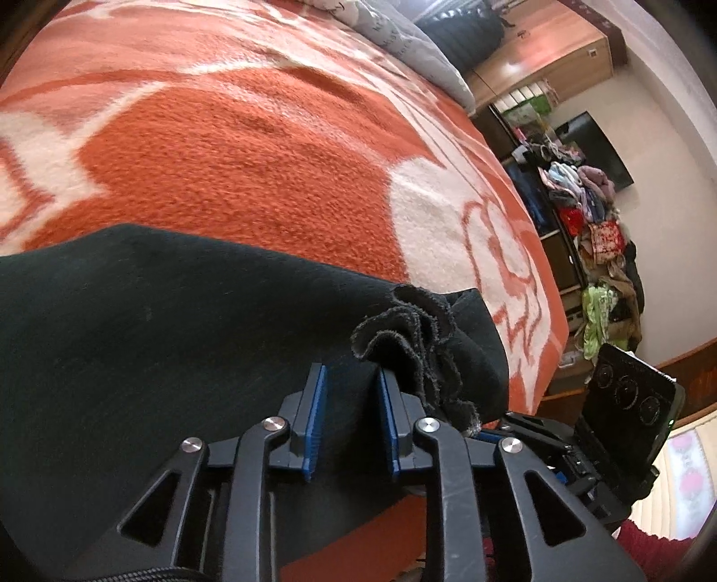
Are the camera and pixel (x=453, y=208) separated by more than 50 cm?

nope

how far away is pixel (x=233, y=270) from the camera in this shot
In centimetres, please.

Maybe 12.4 cm.

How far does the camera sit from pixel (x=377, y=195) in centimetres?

It's about 26.3 cm away.

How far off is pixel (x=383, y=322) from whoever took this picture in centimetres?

Approximately 12.6 cm.

